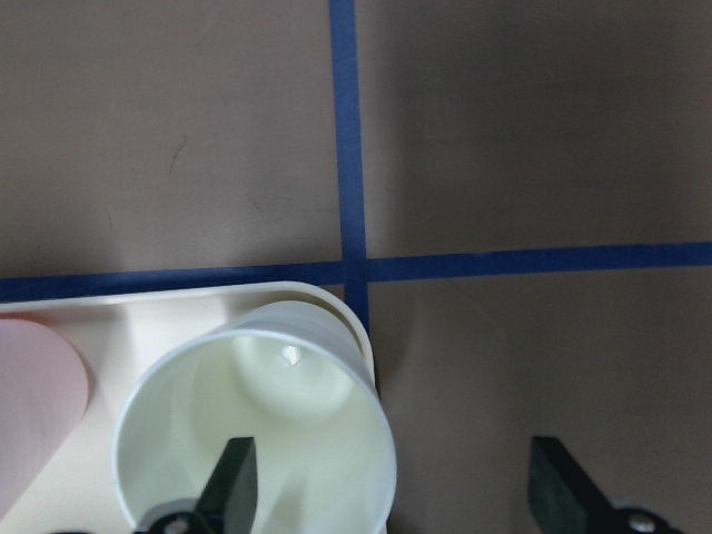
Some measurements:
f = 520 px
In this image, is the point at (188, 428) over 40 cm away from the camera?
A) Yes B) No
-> B
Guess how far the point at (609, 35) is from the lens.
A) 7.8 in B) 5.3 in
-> A
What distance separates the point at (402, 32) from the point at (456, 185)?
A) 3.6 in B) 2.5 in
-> B
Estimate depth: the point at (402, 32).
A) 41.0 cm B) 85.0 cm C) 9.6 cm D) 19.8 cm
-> D
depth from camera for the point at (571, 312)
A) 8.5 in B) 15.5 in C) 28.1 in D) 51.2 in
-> A
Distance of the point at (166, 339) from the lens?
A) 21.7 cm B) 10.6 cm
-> A
